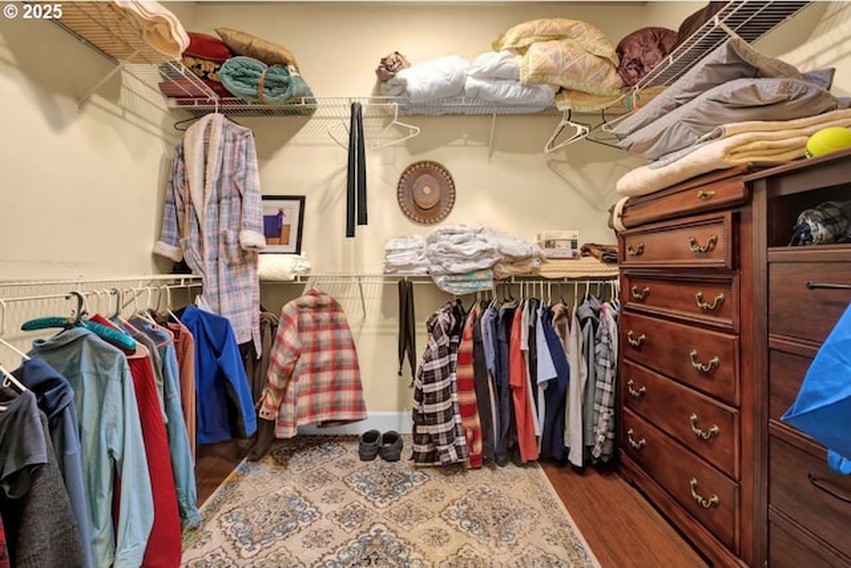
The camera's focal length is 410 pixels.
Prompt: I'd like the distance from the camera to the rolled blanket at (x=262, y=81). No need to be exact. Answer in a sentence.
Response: I'd say 2.0 metres.

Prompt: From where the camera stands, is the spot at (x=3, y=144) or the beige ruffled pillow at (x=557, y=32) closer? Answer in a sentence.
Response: It looks like the spot at (x=3, y=144) is nearer.

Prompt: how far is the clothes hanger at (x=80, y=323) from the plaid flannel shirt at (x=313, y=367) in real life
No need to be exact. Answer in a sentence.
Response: It's about 1.0 metres.

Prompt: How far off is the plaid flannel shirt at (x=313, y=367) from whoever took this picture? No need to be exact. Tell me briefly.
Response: Around 2.1 metres.

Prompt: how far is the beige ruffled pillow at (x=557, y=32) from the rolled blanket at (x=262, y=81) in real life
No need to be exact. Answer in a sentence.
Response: My estimate is 1.4 metres.

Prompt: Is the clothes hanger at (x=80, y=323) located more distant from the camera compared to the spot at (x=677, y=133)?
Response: No

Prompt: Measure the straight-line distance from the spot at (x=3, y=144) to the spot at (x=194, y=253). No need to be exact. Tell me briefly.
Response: Somewhere around 0.7 metres.

